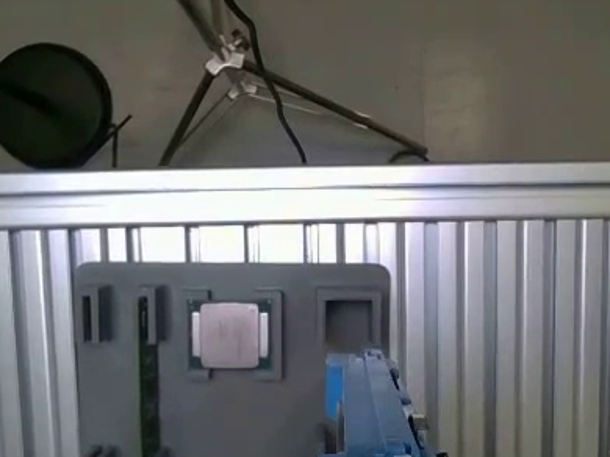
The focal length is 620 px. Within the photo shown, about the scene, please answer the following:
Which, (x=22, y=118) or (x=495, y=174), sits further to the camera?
(x=22, y=118)

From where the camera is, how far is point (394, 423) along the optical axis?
6.13 inches

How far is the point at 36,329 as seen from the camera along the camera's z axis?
0.409 meters

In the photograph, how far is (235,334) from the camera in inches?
15.36

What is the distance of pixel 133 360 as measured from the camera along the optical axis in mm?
400

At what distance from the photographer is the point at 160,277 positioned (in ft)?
1.320

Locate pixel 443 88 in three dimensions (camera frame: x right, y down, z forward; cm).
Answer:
(26.9, -27.0, 122.5)

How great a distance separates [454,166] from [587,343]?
15.0 centimetres

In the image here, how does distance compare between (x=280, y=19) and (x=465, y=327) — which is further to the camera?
(x=280, y=19)

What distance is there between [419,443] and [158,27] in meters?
1.220

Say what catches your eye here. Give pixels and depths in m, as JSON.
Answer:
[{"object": "small square silver chip", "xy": [232, 334], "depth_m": 0.390}, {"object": "grey moulded plastic fixture plate", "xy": [138, 296], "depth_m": 0.387}]

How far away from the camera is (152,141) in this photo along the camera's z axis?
1.234 m

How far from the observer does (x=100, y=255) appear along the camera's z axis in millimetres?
410

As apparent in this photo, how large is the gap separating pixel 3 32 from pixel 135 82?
0.899ft

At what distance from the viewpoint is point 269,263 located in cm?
40.5

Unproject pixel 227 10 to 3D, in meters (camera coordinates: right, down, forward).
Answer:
(-0.149, -0.420, 1.248)

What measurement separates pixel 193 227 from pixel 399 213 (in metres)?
0.136

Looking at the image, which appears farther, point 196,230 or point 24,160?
point 24,160
